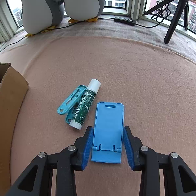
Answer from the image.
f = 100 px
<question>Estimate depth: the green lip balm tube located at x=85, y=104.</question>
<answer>5.0 in.</answer>
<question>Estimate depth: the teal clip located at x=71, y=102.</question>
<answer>4.7 in.</answer>
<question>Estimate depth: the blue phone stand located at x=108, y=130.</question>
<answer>4.6 in.</answer>
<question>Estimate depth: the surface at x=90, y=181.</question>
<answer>3.8 in.</answer>
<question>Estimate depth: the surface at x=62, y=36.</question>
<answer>9.1 in.</answer>
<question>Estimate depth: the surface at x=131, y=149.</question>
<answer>2.9 in.</answer>
